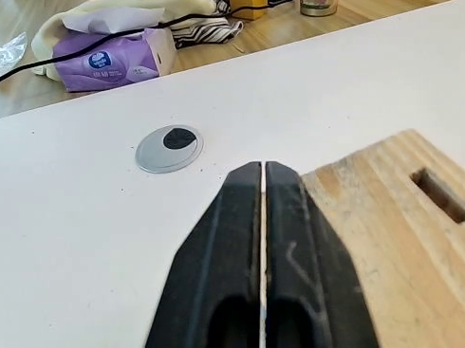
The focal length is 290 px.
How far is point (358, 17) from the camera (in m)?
0.46
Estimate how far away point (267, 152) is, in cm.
24.8
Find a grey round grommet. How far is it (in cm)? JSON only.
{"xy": [174, 146], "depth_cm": 26.0}
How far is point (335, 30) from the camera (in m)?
0.43
